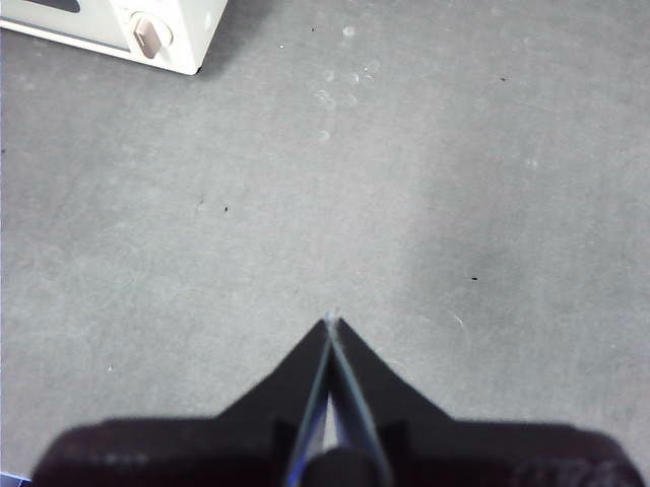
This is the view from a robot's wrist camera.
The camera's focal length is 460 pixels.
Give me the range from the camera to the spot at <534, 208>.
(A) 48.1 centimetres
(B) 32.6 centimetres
A
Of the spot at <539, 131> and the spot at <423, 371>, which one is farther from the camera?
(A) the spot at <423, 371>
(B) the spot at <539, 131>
B
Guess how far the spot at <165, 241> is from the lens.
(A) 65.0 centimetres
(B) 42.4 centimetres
B
